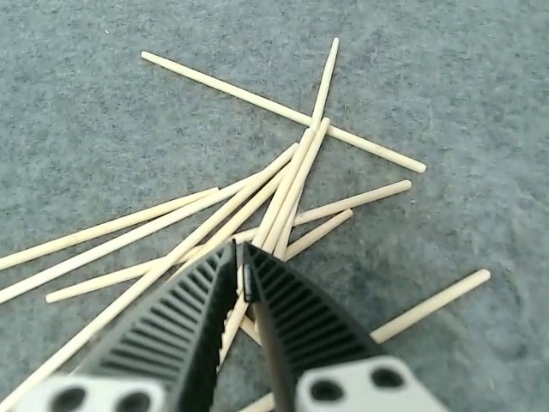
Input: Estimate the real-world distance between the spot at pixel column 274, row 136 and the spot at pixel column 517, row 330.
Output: approx. 13.7 centimetres
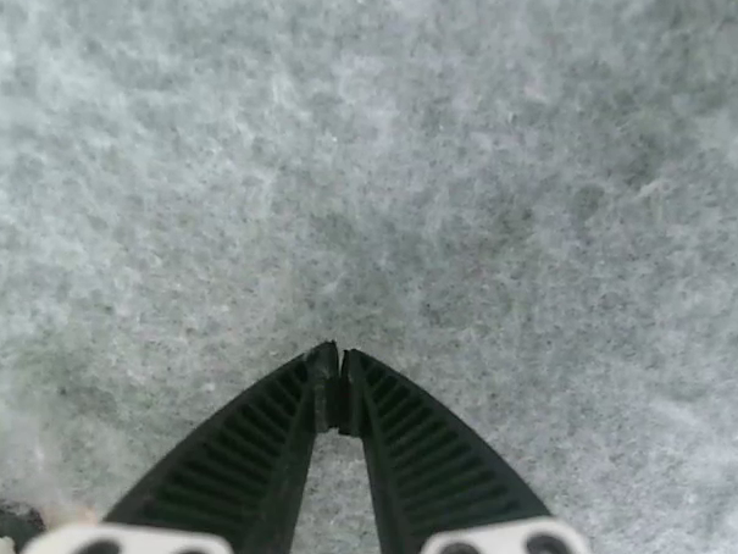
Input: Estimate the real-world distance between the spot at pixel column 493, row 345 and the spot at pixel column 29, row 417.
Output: approx. 10.9 centimetres
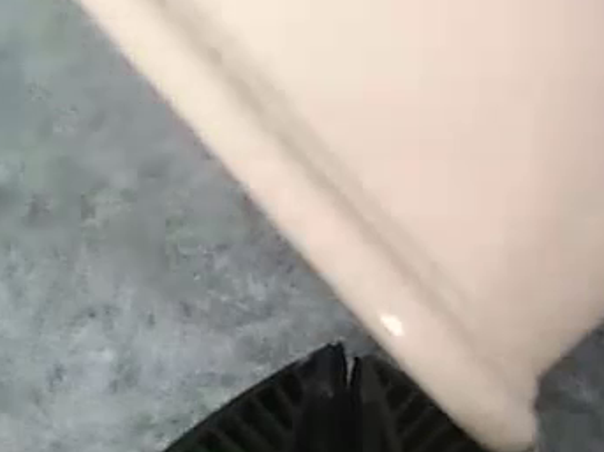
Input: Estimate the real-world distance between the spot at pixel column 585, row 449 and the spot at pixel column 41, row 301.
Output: approx. 9.8 centimetres
